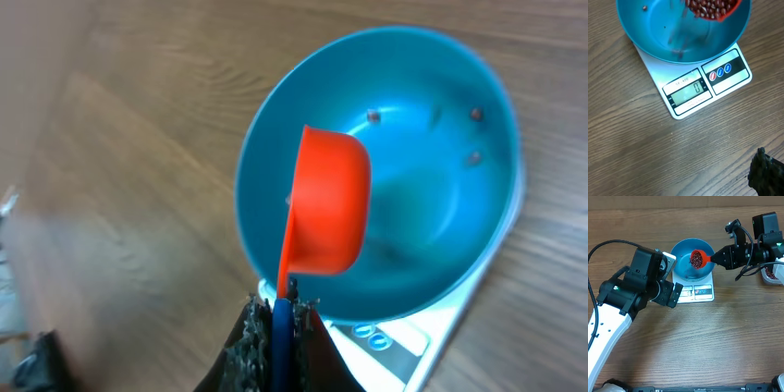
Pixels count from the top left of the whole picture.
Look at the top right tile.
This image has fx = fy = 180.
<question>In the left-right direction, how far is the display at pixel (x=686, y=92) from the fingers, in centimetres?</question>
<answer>2.6cm to the right, more or less.</answer>
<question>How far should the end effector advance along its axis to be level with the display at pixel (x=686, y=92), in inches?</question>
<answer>7.6in ahead.</answer>
